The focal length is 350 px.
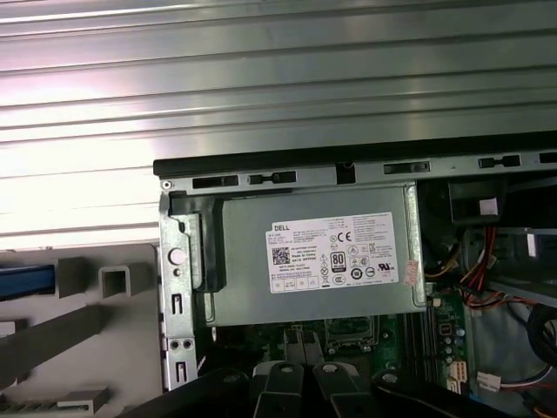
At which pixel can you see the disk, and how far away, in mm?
[26, 281], 295 mm

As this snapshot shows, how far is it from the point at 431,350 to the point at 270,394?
0.306 meters

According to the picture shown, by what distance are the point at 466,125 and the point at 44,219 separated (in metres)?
0.472

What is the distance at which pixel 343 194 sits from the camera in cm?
20.9

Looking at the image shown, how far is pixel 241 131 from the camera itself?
1.228ft

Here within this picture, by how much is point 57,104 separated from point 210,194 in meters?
0.291

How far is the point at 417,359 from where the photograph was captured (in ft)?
1.112

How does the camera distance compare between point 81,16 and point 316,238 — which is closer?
point 316,238

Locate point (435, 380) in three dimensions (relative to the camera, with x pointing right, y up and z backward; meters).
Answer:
(0.156, -0.166, -0.338)

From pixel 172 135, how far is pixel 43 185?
152 millimetres

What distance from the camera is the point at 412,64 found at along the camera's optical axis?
375 mm

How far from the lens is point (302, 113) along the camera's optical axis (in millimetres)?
374

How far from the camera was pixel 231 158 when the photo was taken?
20.1 cm

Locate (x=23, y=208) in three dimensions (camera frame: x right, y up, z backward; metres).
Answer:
(-0.280, 0.005, -0.374)

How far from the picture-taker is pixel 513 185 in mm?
283

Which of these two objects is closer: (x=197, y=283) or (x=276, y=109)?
(x=197, y=283)

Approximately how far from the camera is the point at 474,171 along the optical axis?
0.658ft

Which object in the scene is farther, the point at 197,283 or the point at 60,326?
the point at 60,326
